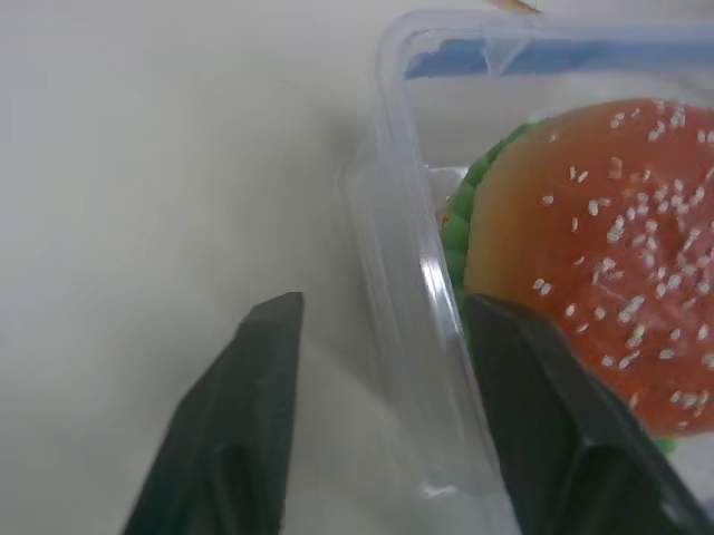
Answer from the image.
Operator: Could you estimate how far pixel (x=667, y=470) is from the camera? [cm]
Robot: 6.1 cm
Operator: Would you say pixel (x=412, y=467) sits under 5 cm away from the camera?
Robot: no
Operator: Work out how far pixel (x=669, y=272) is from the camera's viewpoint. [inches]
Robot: 3.6 in
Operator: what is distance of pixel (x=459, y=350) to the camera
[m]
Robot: 0.100 m
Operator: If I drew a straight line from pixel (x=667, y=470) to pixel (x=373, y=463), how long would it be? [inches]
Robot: 3.2 in
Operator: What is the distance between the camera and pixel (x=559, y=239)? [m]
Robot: 0.090 m
